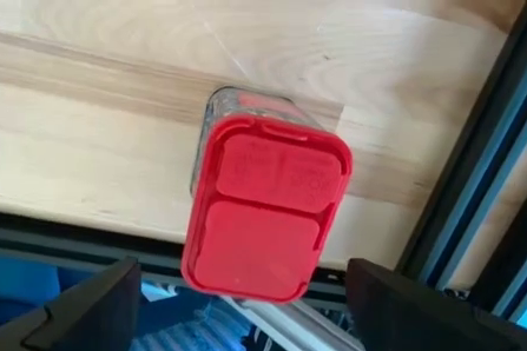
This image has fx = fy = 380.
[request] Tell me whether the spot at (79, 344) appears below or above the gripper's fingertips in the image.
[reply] below
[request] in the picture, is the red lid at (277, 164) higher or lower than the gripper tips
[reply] higher
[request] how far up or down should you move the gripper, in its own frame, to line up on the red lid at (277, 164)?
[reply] 27 mm up
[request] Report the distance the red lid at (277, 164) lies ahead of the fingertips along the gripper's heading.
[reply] 22 mm
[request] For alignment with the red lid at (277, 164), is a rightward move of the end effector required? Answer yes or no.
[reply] yes
